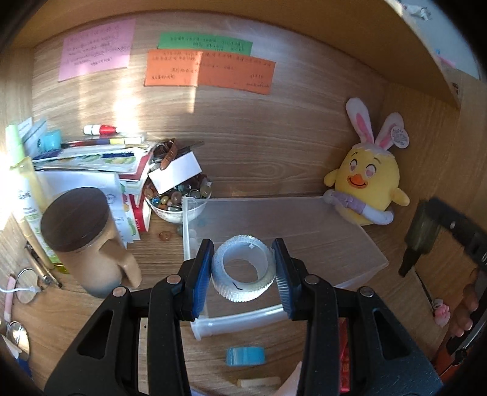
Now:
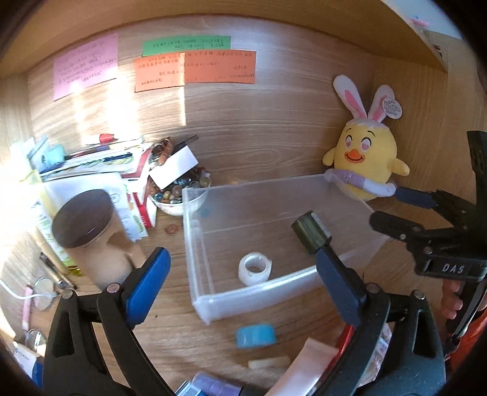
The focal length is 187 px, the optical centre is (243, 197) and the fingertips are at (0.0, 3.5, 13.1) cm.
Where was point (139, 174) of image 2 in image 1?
[139, 176]
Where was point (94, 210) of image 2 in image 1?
[88, 212]
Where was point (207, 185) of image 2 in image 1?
[208, 195]
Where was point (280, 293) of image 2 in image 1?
[275, 316]
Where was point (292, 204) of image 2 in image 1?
[290, 223]
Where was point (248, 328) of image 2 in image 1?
[239, 347]
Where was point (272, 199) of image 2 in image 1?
[271, 216]
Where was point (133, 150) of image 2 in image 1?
[135, 149]
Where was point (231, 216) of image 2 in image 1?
[229, 229]
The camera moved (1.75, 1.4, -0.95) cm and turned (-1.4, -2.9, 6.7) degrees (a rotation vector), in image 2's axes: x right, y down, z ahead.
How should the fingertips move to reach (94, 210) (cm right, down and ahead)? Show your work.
In image 1: (88, 212)
Lens distortion: too large to triangulate
Depth by eye ≈ 15.3 cm
Right of the camera ≈ -15.9 cm
Down from the camera ≈ 1.5 cm
From the fingertips = (right, down, depth) − fingertips = (-15.9, 1.5, 15.3) − (0.0, 3.5, 13.1) = (-15.9, -2.0, 2.2) cm
Between the fingers? no
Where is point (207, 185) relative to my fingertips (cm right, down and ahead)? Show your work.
In image 1: (208, 195)
Lens distortion: small
With the camera's turn undone = (208, 195) rotated by (1.4, 2.9, -6.7) degrees = (217, 194)
Parallax in x = 217 − 207 = 10 px
Pixels from centre = 217 − 243 = -26 px
Depth = (focal length × move right − pixels from centre × move ahead) / parallax = (187 × 1.75 − (-26) × (-0.95)) / 10 = (327.25 − 24.7) / 10 = 302.55 / 10 = 30.3 cm
Right of the camera = (x − centre x) × depth / focal length = (207 − 243) × 30.3 / 187 = -5.8 cm
Down from the camera = (y − centre y) × depth / focal length = (185 − 197) × 30.3 / 187 = -1.9 cm
From the fingertips = (right, down, depth) − fingertips = (-5.8, -1.9, 30.3) − (0.0, 3.5, 13.1) = (-5.8, -5.4, 17.2) cm
Between the fingers? no
